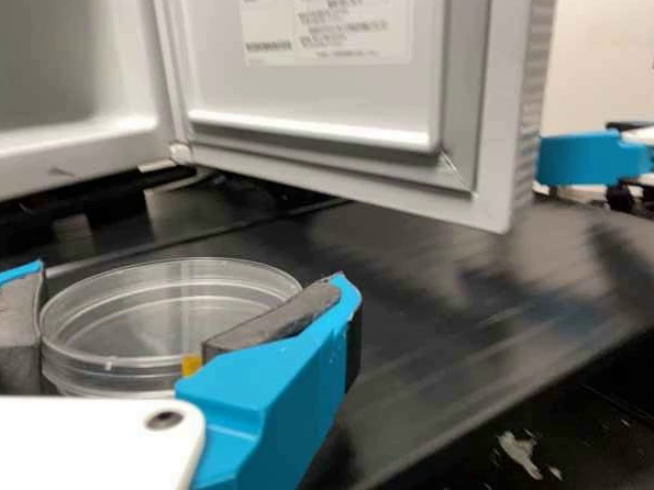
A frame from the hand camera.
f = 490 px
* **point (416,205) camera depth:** 0.288 m.
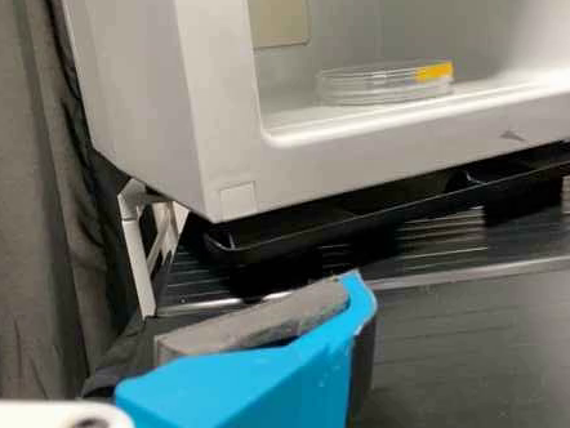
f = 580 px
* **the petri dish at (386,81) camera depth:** 0.407 m.
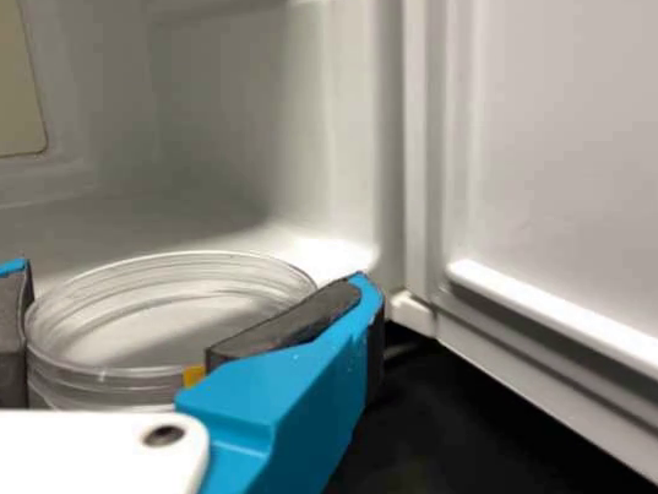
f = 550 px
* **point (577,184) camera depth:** 0.183 m.
